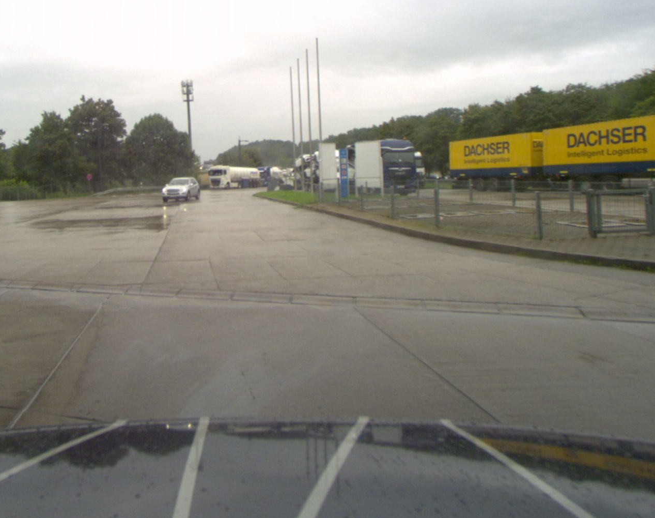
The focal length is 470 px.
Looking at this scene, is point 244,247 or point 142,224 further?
point 142,224

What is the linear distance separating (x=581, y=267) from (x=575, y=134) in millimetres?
25603

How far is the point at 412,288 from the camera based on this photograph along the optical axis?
742cm

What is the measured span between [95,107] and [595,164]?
49124 millimetres

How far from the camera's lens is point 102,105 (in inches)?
2178

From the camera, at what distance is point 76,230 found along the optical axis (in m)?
14.4

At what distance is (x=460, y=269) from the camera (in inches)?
354

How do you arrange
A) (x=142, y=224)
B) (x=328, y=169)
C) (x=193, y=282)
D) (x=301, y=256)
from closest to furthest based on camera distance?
1. (x=193, y=282)
2. (x=301, y=256)
3. (x=142, y=224)
4. (x=328, y=169)

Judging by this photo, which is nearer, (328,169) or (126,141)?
(328,169)

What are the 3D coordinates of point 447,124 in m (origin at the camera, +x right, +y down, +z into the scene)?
(15.53, -18.40, 68.43)

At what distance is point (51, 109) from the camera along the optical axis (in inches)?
1868

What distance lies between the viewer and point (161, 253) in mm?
9947

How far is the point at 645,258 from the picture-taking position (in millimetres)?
9172

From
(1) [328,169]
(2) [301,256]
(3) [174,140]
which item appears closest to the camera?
(2) [301,256]

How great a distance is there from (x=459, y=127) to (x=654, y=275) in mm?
66938

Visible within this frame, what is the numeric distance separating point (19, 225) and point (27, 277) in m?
11.2

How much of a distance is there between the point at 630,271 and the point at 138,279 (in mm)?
7383

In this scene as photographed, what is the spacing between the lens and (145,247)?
10.8m

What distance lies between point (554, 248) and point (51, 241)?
460 inches

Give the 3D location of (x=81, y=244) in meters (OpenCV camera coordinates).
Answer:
(-6.35, -0.26, 11.19)

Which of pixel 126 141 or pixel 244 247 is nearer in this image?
pixel 244 247

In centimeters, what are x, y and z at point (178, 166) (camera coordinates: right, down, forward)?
(-2034, -1227, 6078)

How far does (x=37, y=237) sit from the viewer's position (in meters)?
12.4
